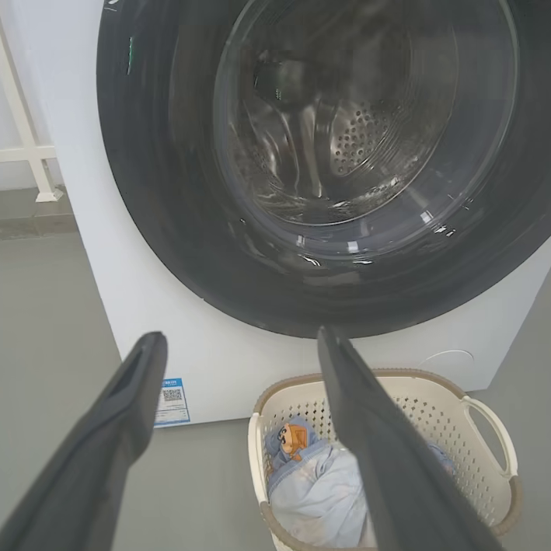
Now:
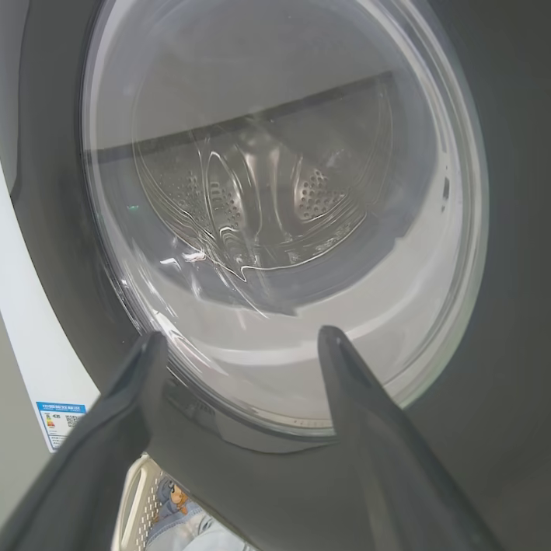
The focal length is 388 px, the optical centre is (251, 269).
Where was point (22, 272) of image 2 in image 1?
[118, 260]
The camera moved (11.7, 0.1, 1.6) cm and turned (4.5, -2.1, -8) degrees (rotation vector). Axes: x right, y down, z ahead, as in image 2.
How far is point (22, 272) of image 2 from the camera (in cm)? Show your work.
In image 1: (118, 260)
Lens distortion: small
Without the rotation = (118, 260) rotated by (-4.5, 2.1, 8) degrees = (134, 273)
Disparity in x = 134 − 22 = 112 px
Pixels from centre = 134 − 251 = -117 px
Depth = (focal length × move right − pixels from centre × move ahead) / disparity = (388 × 11.7 − (-117) × 1.6) / 112 = (4539.6 − (-187.2)) / 112 = 4726.8 / 112 = 42.2 cm
